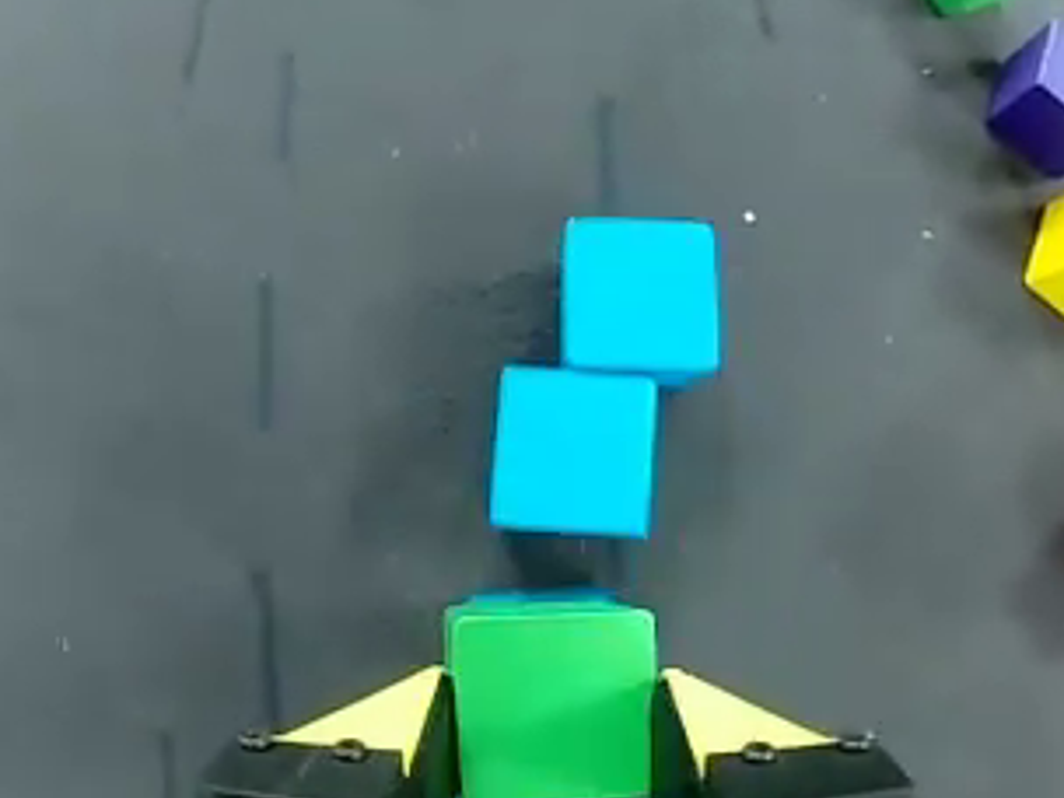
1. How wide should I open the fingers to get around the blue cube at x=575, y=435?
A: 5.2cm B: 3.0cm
B
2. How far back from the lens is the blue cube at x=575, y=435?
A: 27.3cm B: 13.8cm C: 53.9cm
B
